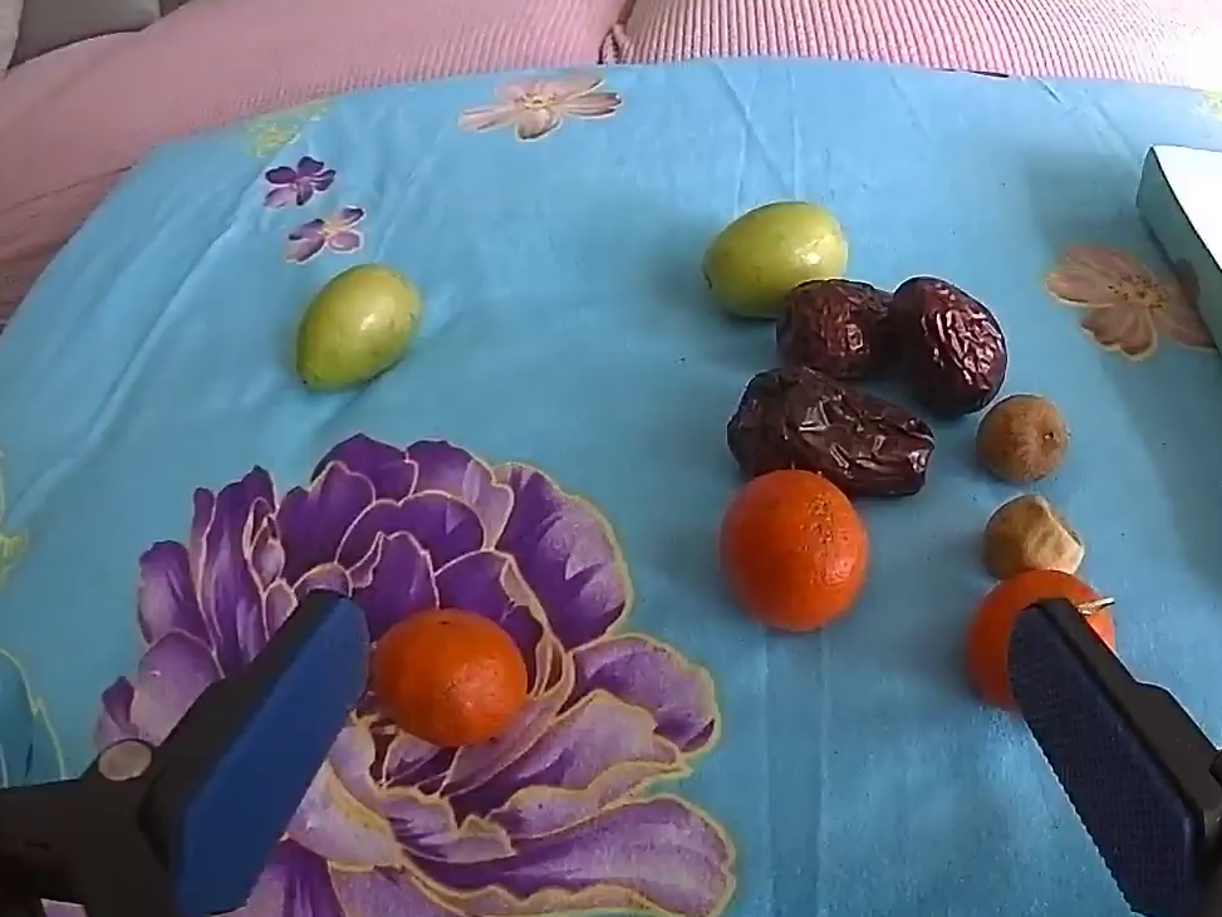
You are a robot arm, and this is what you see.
Does the orange at (796, 548) appear somewhere other than right of the photo's centre?
no
If I flick the dark wrinkled date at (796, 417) sideways toward whichever left-or-right border of the image is closest, does it go right or left?
right
Were the photo printed and hung upside down on a wall, which of the green fruit at (776, 248) or the dark wrinkled date would be seen nearer the ceiling?
the dark wrinkled date
If you cut the picture in two and binned the half with the dark wrinkled date, which half, left or right, did you bin?
right
